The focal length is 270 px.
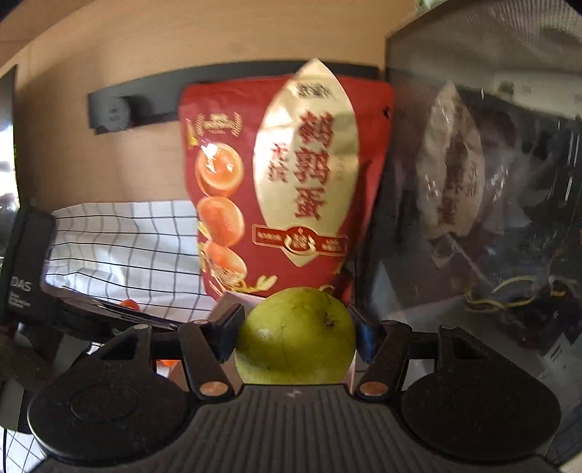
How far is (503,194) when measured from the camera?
0.525ft

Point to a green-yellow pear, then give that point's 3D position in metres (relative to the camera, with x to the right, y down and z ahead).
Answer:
(297,338), at (0.001, 0.037, 0.101)

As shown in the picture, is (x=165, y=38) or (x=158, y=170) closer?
(x=165, y=38)

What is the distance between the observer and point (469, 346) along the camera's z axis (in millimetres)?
70

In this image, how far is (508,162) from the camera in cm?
15.1

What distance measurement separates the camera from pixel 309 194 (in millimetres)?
308

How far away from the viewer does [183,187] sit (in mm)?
439

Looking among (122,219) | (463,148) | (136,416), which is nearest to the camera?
(136,416)

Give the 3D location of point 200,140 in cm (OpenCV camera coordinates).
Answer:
(-12.4, -13.8, 32.6)

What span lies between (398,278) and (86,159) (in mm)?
591

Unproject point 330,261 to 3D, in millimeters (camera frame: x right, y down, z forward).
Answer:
(46, 21, 338)

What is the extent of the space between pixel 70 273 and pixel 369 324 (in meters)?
0.618

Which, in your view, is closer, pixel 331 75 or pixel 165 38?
pixel 331 75

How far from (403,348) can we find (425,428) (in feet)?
0.108

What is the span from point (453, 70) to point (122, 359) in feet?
0.959

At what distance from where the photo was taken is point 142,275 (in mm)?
442

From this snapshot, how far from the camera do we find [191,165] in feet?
1.145

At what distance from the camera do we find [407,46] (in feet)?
0.822
